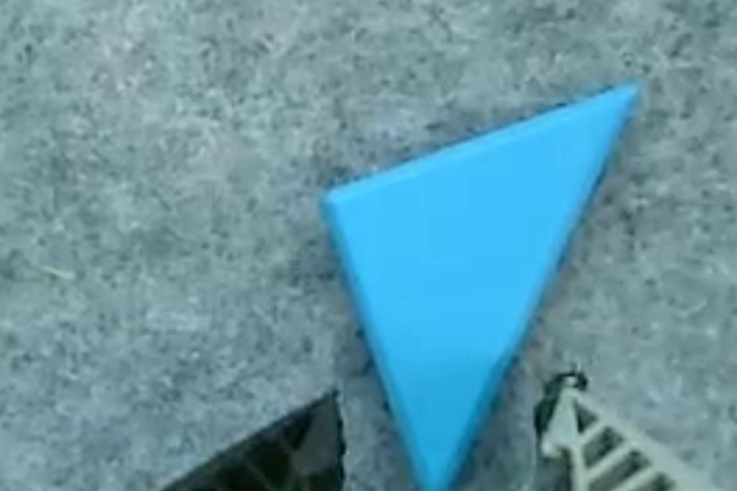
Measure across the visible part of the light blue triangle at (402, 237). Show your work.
Actual span ~ 2.4 cm
Edge pixels: (324, 201), (537, 300)
Apparent span = sqrt((537 - 324)**2 + (300 - 201)**2) = 235 px
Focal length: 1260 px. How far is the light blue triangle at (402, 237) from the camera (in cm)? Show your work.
Distance from the camera = focal length * actual span / apparent span = 1260 * 2.4 / 235 = 12.9 cm
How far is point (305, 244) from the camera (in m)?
0.138
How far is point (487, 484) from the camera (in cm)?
13.4
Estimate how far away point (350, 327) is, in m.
0.137
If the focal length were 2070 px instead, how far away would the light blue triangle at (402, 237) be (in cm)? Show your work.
Distance from the camera = focal length * actual span / apparent span = 2070 * 2.4 / 235 = 21.1 cm
